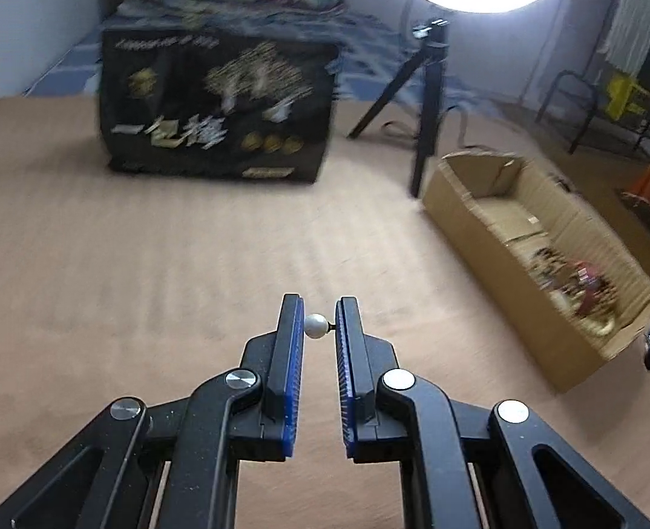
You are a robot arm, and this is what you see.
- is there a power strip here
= Nope.
- I'm checking: the spot at 503,203 further than 0.9 m from the camera?
= Nope.
- Pick the nearer of the spot at 465,120 and the spot at 587,139.
= spot at 465,120
- At which pixel can you see a black printed box, and how far away, in m?
= 219,109, 0.324 m
- Can you see a tripod?
= Yep.
- At which pixel can you see the tan sheet, and how far away, in m?
= 74,285, 0.245 m
